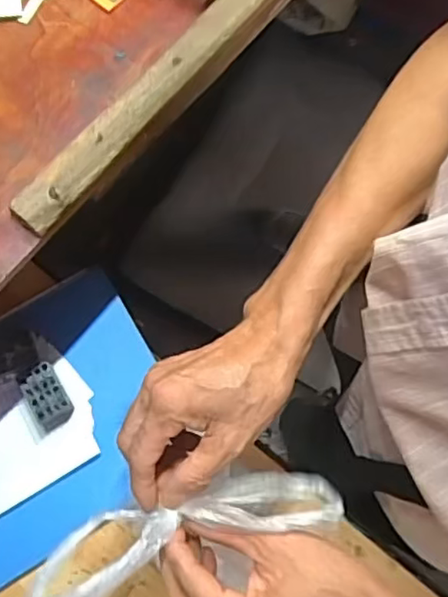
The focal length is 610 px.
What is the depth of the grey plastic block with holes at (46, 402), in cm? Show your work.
Endpoints: (31, 368), (60, 426)
Real size ≈ 6.4 cm
Size in the image = √((60 − 31)² + (426 − 368)²) = 65 px
Depth = focal length × real size / size in the image = 610 × 6.4 / 65 = 60.1 cm
